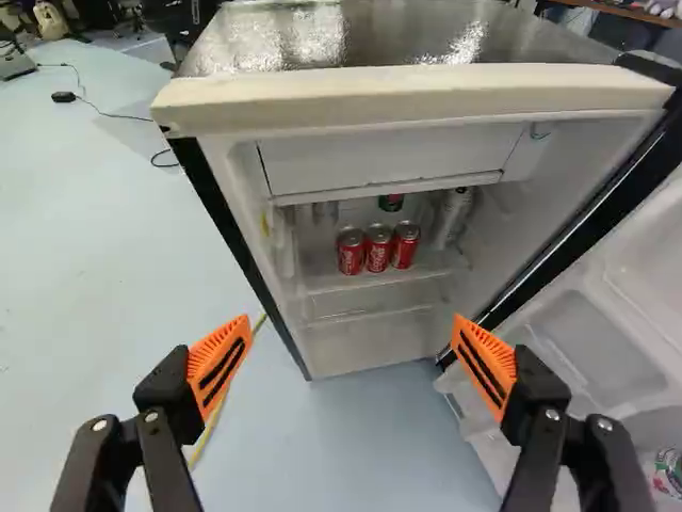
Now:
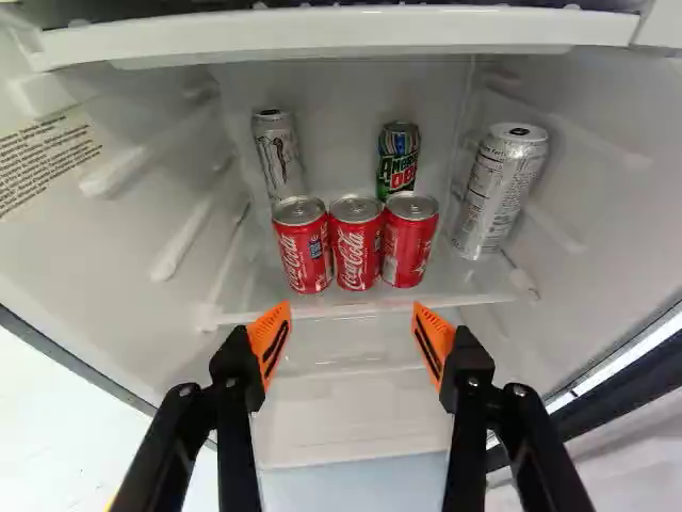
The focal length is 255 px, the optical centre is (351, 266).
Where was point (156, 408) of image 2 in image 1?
[290, 335]
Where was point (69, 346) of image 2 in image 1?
[279, 310]
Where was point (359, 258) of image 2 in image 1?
[381, 258]
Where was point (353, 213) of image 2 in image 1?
[378, 237]
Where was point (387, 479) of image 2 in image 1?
[390, 377]
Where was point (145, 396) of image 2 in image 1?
[289, 328]
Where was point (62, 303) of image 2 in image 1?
[282, 294]
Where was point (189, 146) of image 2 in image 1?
hidden
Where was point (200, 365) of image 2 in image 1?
[299, 316]
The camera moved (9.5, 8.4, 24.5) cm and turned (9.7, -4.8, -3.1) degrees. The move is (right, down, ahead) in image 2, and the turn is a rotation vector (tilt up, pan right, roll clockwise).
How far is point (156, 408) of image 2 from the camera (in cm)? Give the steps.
In image 1: (290, 335)
Lens distortion: small
Corrected for the turn = (290, 335) rotated by (-9.7, 4.8, 3.1) degrees = (304, 379)
Disparity in x = 304 - 156 = 148 px
Pixels from centre = 304 - 351 = -47 px
Depth = (focal length * move right - pixels from centre * move ahead) / disparity = (255 * 9.5 - (-47) * 24.5) / 148 = (2422.5 - (-1151.5)) / 148 = 3574 / 148 = 24.1 cm
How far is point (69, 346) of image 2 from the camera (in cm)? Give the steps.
In image 1: (279, 310)
Lens distortion: too large to triangulate
Depth by eye ~ 16.1 cm
